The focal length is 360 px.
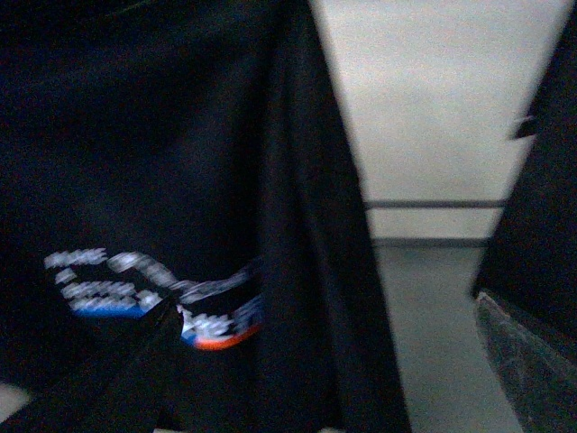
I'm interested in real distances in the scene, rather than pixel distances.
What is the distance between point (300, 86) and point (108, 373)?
0.410 feet

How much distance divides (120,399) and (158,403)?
18mm

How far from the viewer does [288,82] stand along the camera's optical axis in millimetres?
152

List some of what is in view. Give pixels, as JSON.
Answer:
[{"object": "T-shirt", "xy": [180, 180]}]

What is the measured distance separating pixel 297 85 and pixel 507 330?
11.7cm

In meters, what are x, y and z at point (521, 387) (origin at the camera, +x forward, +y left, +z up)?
(0.081, -0.053, -0.038)

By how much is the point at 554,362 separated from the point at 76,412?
0.298ft

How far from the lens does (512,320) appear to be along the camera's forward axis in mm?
83

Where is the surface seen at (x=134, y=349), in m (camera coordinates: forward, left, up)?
(0.077, 0.033, -0.028)

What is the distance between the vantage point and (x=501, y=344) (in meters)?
0.087

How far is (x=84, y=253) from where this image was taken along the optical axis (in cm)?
30.3

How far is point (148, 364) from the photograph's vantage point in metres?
0.081

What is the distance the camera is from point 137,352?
3.03 inches

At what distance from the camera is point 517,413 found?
0.273 feet

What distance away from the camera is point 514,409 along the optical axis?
0.085m
